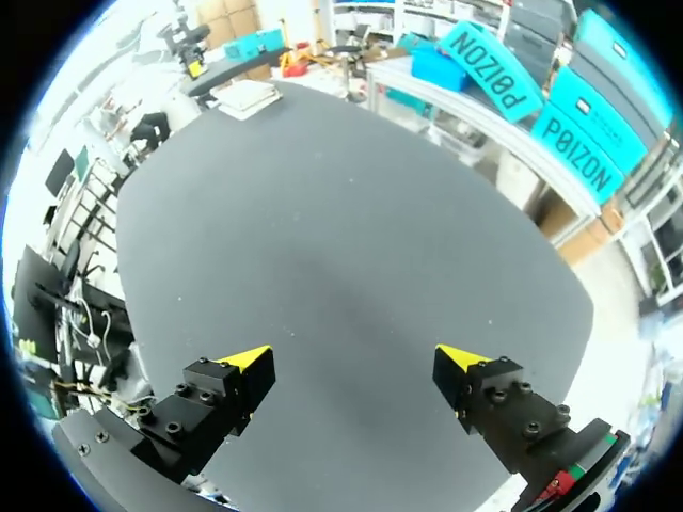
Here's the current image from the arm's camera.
Operator: Estimate how far from the lens point <294, 440> is. I need it in inches. A rough figure will do. Tell me briefly.
Robot: Approximately 8 in.
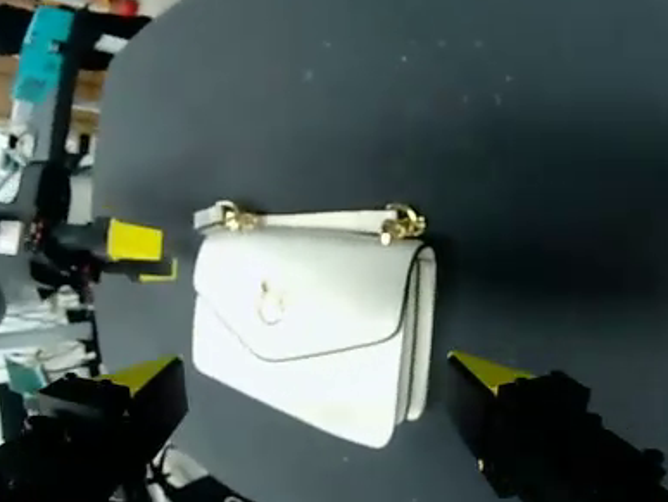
Operator: Estimate how far from the lens point <118, 302> is. I need it in inches. A rough figure will do. Tell me briefly.
Robot: Approximately 22 in.
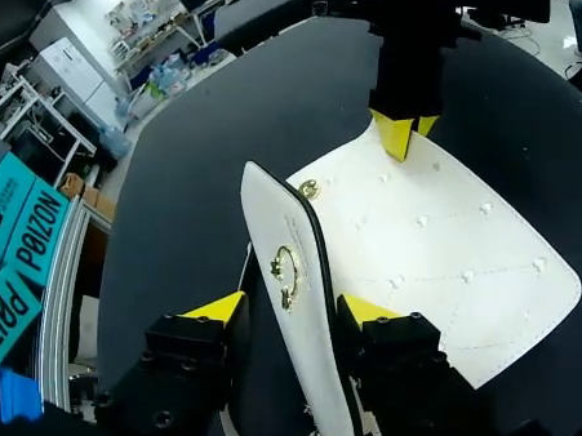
Operator: Estimate how far from the lens point <249, 59> is. I need it in inches. A rough figure will do. Tell me briefly.
Robot: Approximately 21 in.
